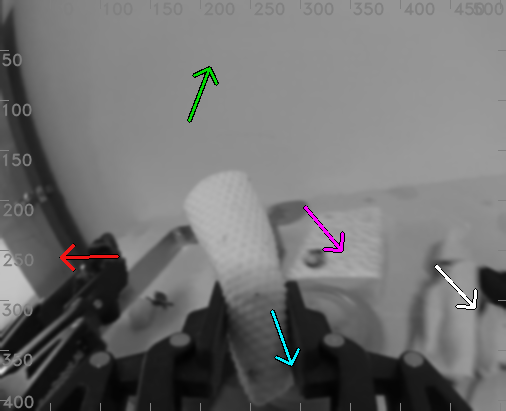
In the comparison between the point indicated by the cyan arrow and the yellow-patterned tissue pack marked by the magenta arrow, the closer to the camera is the point indicated by the cyan arrow.
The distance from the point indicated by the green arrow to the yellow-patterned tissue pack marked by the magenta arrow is 16.1 inches.
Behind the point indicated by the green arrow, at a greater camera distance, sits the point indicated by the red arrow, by 12.2 inches.
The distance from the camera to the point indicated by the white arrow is 5.6 inches.
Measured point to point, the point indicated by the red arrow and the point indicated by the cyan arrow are 39.0 inches apart.
